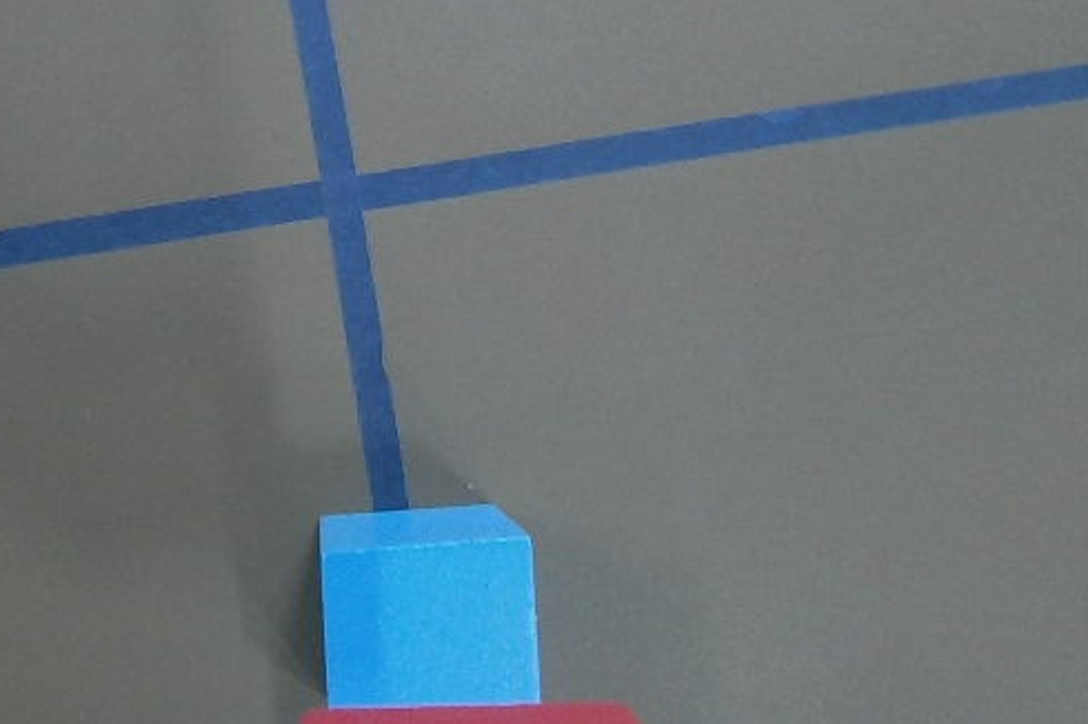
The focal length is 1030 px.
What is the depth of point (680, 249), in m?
0.286
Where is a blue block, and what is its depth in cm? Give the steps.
Position in the image: (427, 589)
Opposite edges: (325, 611), (534, 602)
Span in pixels = √((534 - 325)² + (611 - 602)²) = 209 px
Real span ≈ 4.6 cm
Distance from the camera = focal length · real span / span in pixels = 1030 · 4.6 / 209 = 22.7 cm
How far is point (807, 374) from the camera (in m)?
0.288
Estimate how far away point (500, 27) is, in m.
0.283
